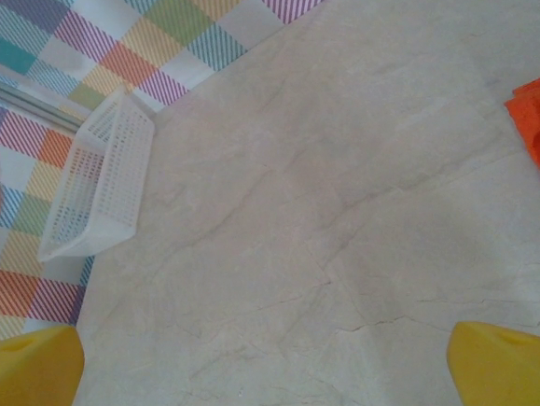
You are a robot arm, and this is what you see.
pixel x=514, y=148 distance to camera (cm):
29.8
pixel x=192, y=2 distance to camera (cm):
57.1
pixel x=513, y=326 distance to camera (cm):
25.8
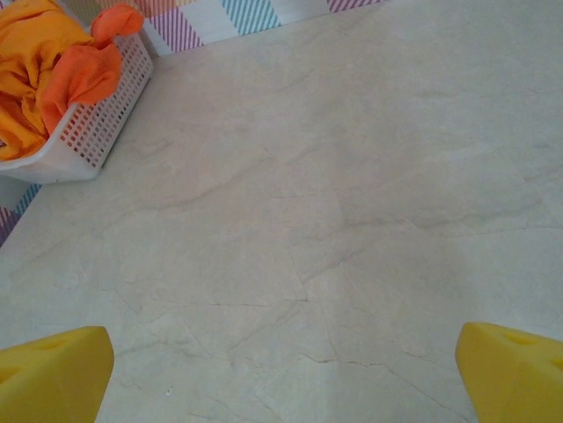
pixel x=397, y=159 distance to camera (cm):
34.0
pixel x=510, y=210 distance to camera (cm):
26.9
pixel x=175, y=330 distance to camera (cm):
35.9
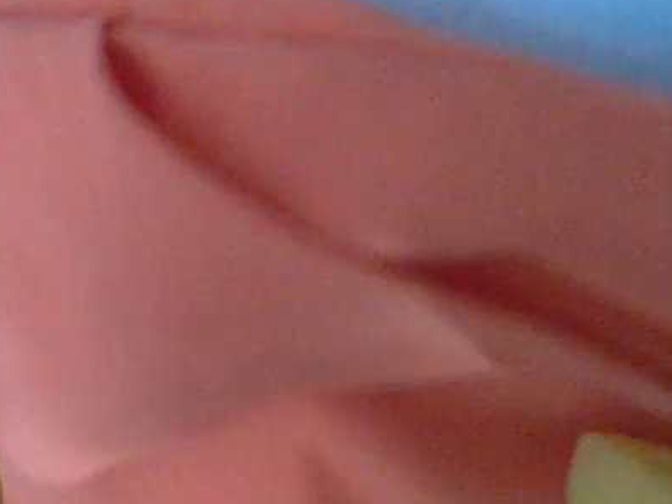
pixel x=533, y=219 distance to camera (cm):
10.4
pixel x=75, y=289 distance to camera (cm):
14.9
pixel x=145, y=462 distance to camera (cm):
15.4
